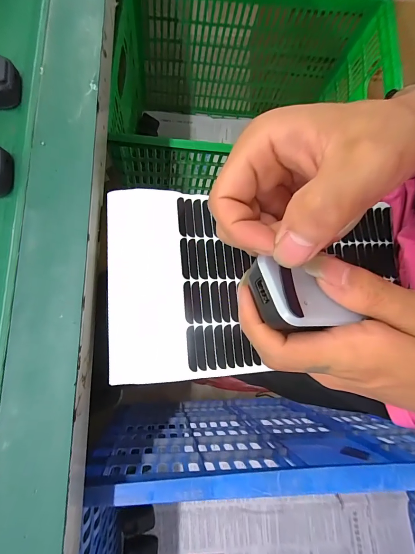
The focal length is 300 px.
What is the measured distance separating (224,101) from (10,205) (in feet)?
3.384

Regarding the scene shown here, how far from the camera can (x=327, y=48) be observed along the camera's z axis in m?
0.900

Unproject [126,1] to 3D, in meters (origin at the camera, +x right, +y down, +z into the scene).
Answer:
(-0.209, -0.692, 0.723)

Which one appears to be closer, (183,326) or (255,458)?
(183,326)

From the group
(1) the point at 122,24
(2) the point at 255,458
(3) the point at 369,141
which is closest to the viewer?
(3) the point at 369,141

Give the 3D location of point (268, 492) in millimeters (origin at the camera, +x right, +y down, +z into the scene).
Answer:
(54, 204, 292)

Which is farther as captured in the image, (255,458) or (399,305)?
(255,458)

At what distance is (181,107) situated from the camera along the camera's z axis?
42.49 inches

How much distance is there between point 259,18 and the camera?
0.794m

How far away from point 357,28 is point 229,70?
34.3 cm

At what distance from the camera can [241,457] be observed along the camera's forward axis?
382 mm

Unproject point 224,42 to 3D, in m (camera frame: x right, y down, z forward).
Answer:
(0.037, -0.663, 0.851)

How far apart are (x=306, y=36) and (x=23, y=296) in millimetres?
1017

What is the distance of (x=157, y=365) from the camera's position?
0.240 meters

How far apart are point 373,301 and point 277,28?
0.951m

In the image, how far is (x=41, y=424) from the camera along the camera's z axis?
196mm

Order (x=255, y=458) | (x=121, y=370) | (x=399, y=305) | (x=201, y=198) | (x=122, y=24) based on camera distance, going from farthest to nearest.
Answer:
(x=122, y=24), (x=255, y=458), (x=201, y=198), (x=121, y=370), (x=399, y=305)

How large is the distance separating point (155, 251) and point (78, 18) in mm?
237

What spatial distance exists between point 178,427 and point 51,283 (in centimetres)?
37.5

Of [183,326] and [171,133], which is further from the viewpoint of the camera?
[171,133]

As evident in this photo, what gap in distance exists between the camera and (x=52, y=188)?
0.751 ft

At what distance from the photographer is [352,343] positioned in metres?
0.154

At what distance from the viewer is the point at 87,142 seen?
244 mm
